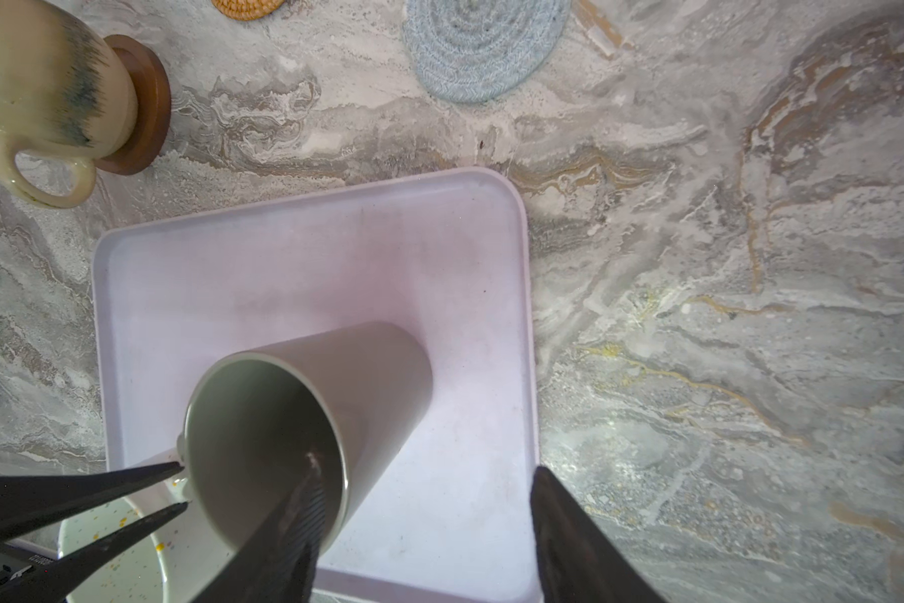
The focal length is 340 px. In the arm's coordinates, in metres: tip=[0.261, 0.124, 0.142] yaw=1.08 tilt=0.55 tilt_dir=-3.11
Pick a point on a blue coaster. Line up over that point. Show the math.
Blue coaster: pixel (477, 44)
Where the gripper would land: (482, 381)
Error right in the image ≈ -0.003 m
Error up in the image ≈ 0.196 m
Image right, in the arm's axes = (cos(yaw), sin(yaw)) = (cos(1.08), sin(1.08)) = (0.471, 0.882)
Image up, in the arm's axes = (-sin(yaw), cos(yaw)) = (-0.882, 0.471)
Move = error right × image right + error up × image up = -0.003 × (0.471, 0.882) + 0.196 × (-0.882, 0.471) = (-0.174, 0.090) m
Goal = tip + move = (0.261, 0.124) + (-0.174, 0.090) = (0.087, 0.214) m
Distance to move = √((-0.174)² + 0.090²) = 0.196 m
Lined up already (within 0.02 m)? 0.196 ≥ 0.02, so no
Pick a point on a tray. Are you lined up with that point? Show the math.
Tray: pixel (410, 252)
Where the gripper would land: (482, 381)
Error right in the image ≈ -0.049 m
Error up in the image ≈ 0.078 m
Image right, in the arm's axes = (cos(yaw), sin(yaw)) = (cos(1.08), sin(1.08)) = (0.471, 0.882)
Image up, in the arm's axes = (-sin(yaw), cos(yaw)) = (-0.882, 0.471)
Move = error right × image right + error up × image up = -0.049 × (0.471, 0.882) + 0.078 × (-0.882, 0.471) = (-0.092, -0.006) m
Goal = tip + move = (0.261, 0.124) + (-0.092, -0.006) = (0.169, 0.118) m
Distance to move = √((-0.092)² + (-0.006)²) = 0.092 m
Lined up (within 0.02 m)? 0.092 ≥ 0.02, so no
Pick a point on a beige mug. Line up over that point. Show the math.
Beige mug: pixel (35, 82)
Where the gripper would land: (482, 381)
Error right in the image ≈ -0.278 m
Error up in the image ≈ 0.179 m
Image right, in the arm's axes = (cos(yaw), sin(yaw)) = (cos(1.08), sin(1.08)) = (0.471, 0.882)
Image up, in the arm's axes = (-sin(yaw), cos(yaw)) = (-0.882, 0.471)
Move = error right × image right + error up × image up = -0.278 × (0.471, 0.882) + 0.179 × (-0.882, 0.471) = (-0.289, -0.161) m
Goal = tip + move = (0.261, 0.124) + (-0.289, -0.161) = (-0.028, -0.037) m
Distance to move = √((-0.289)² + (-0.161)²) = 0.331 m
Lined up already (within 0.02 m)? 0.331 ≥ 0.02, so no
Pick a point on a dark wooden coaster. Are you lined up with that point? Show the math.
Dark wooden coaster: pixel (132, 158)
Where the gripper would land: (482, 381)
Error right in the image ≈ -0.302 m
Error up in the image ≈ 0.162 m
Image right, in the arm's axes = (cos(yaw), sin(yaw)) = (cos(1.08), sin(1.08)) = (0.471, 0.882)
Image up, in the arm's axes = (-sin(yaw), cos(yaw)) = (-0.882, 0.471)
Move = error right × image right + error up × image up = -0.302 × (0.471, 0.882) + 0.162 × (-0.882, 0.471) = (-0.285, -0.190) m
Goal = tip + move = (0.261, 0.124) + (-0.285, -0.190) = (-0.024, -0.066) m
Distance to move = √((-0.285)² + (-0.190)²) = 0.343 m
Lined up (within 0.02 m)? 0.343 ≥ 0.02, so no
